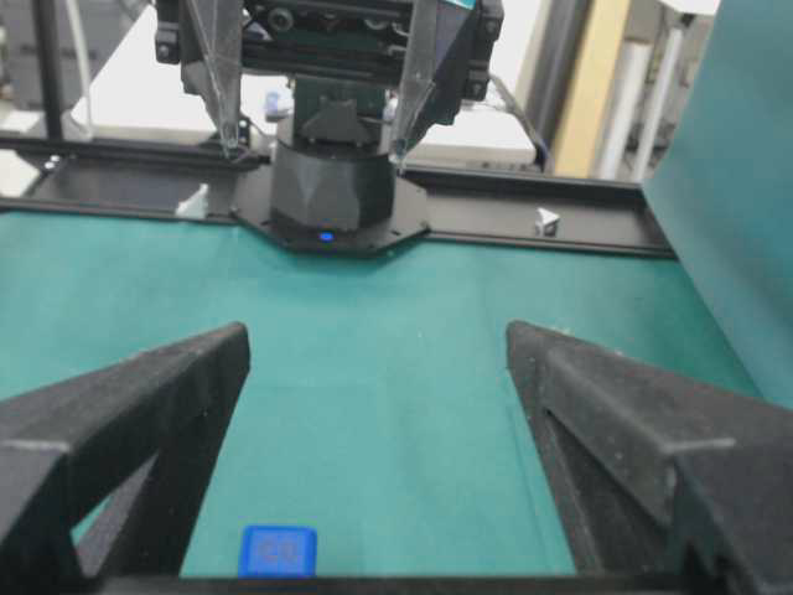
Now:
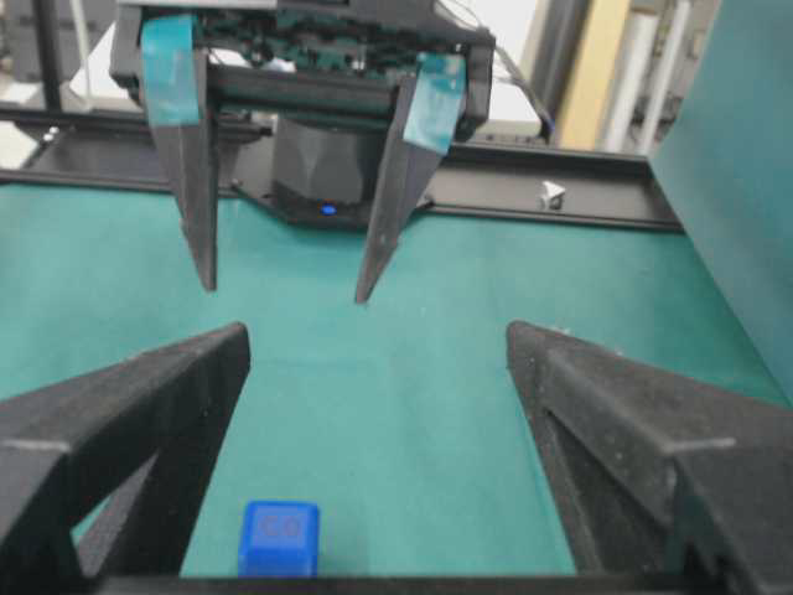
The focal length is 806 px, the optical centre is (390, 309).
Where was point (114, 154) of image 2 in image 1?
[114, 182]
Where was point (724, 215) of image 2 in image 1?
[716, 241]
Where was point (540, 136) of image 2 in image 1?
[535, 164]
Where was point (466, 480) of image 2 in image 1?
[462, 504]
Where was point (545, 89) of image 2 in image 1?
[540, 118]
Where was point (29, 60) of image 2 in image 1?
[30, 88]
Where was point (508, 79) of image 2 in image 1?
[503, 108]
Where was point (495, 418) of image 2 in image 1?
[490, 442]
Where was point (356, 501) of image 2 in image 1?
[353, 525]
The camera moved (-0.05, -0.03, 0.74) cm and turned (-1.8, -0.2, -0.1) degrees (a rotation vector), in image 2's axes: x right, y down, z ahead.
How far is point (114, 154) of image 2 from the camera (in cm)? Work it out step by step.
In image 1: (114, 182)
Lens distortion: small
With the camera's turn undone = (114, 182) rotated by (1.8, 0.2, 0.1) degrees = (116, 156)
Disparity in x = 116 − 114 = 2 px, too small to triangulate
Depth by eye ≈ 79.4 cm
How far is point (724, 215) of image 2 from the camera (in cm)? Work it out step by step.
In image 1: (716, 241)
Lens distortion: small
With the camera's turn undone = (716, 241) rotated by (1.8, 0.2, 0.1) degrees = (720, 216)
Disparity in x = 720 − 724 = -4 px, too small to triangulate
Depth by eye ≈ 73.7 cm
